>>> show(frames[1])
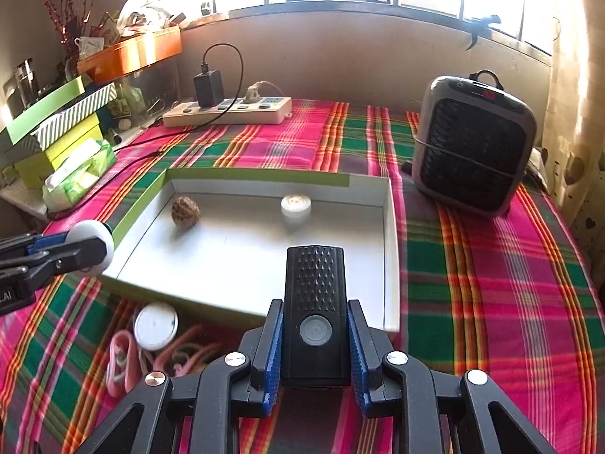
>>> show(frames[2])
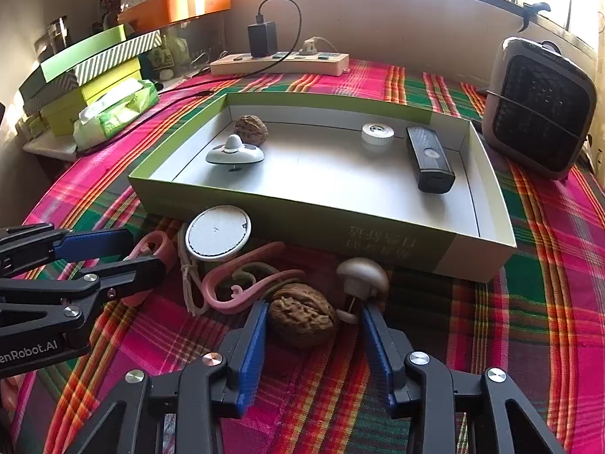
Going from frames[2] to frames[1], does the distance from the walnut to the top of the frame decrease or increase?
Decrease.
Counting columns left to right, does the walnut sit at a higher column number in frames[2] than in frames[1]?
Yes.
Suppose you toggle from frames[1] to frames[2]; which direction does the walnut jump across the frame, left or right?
Right.
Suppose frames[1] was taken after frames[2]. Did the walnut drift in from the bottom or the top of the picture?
The bottom.
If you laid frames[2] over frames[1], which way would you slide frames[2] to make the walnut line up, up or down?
Up.
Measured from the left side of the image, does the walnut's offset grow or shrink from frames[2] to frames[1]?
Shrink.
